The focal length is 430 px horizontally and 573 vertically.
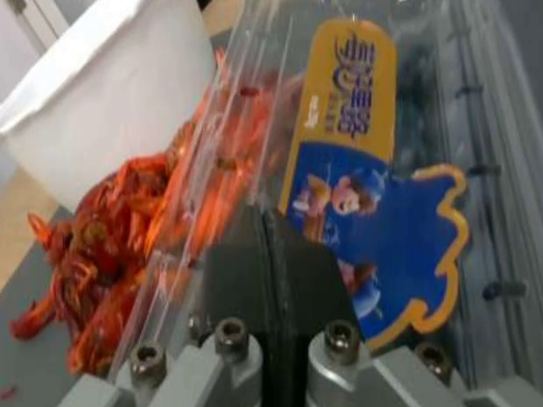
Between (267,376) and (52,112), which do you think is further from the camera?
(52,112)

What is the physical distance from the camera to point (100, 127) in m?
0.31

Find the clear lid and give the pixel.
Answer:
(364,145)

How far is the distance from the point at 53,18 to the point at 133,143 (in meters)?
0.63

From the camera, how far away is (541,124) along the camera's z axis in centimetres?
17.7

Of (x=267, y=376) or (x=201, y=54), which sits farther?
(x=201, y=54)

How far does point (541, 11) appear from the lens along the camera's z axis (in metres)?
0.22

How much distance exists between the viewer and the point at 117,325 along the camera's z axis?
0.687ft

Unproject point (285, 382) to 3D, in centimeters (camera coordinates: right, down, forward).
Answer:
(0.3, 3.0, 9.6)

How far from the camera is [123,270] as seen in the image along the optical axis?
0.25 metres

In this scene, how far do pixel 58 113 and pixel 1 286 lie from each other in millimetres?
190

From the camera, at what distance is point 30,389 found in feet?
0.84

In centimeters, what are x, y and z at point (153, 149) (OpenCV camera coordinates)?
(-9.6, -3.3, 33.5)

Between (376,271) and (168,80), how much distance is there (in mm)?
242

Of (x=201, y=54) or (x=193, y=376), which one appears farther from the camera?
(x=201, y=54)

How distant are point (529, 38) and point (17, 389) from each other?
330mm

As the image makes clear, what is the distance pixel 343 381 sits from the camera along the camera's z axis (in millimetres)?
86

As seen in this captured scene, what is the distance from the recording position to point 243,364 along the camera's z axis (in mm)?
89
